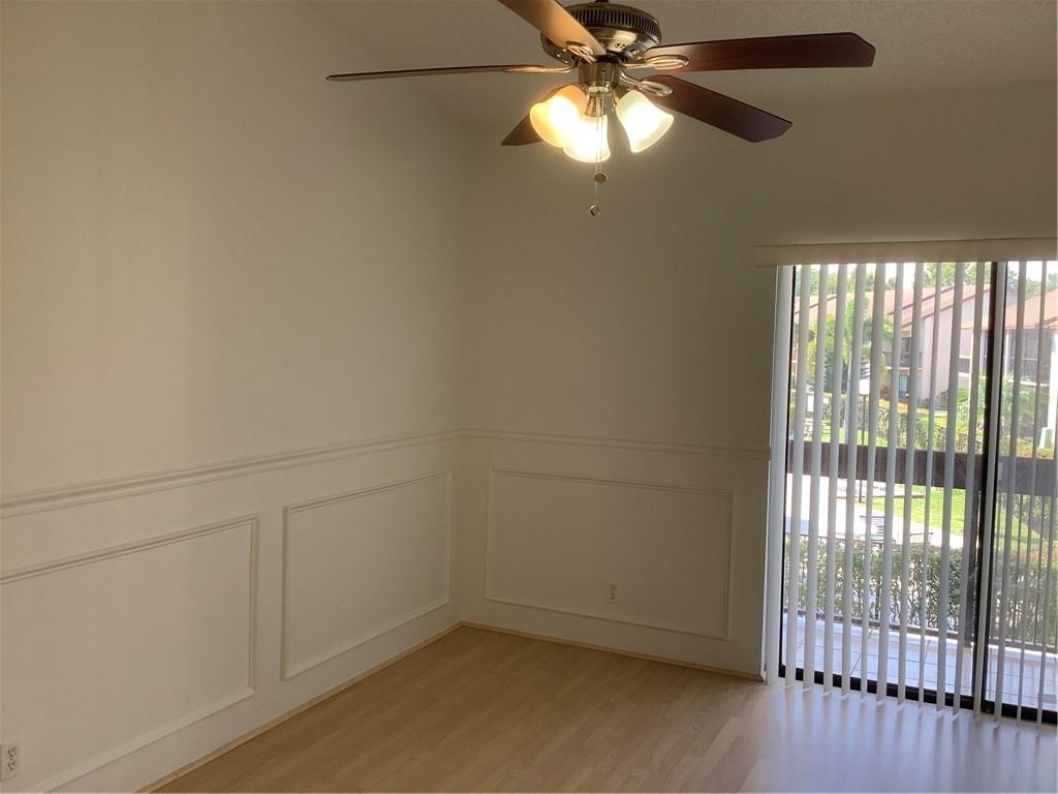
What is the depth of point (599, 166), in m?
2.248
